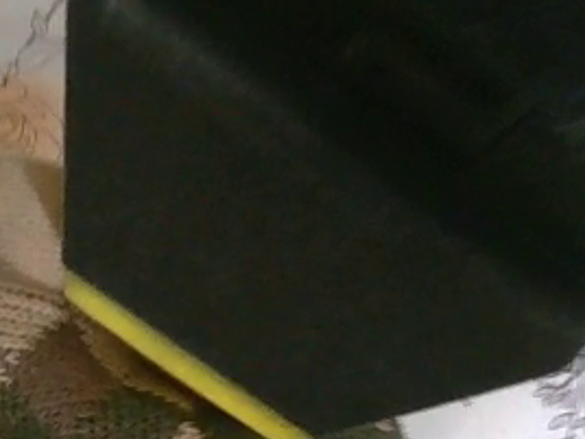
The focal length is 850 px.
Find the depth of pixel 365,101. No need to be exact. 3 inches
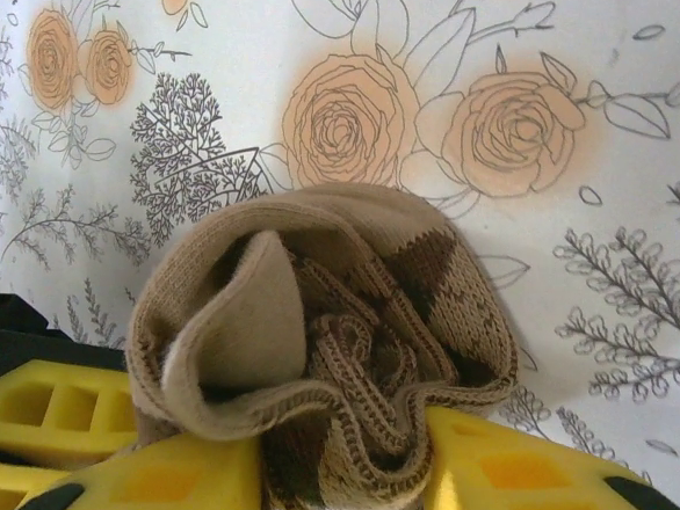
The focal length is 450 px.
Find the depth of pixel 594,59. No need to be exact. 3 inches
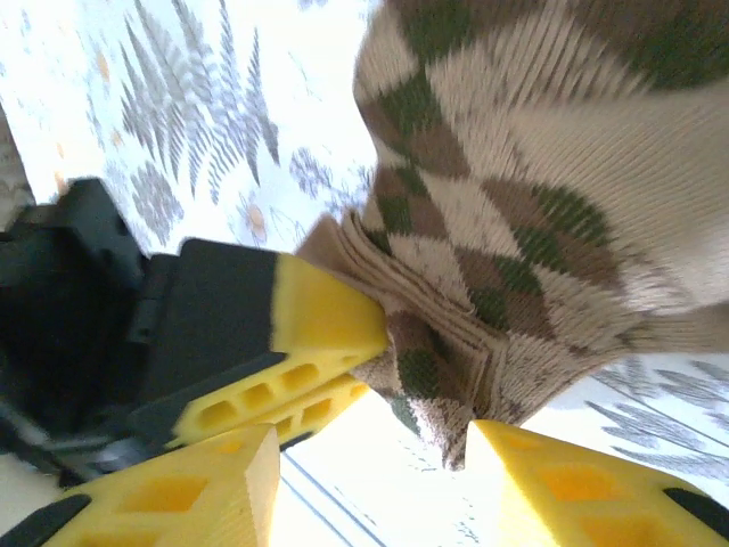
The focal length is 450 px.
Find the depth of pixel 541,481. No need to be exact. 3 inches
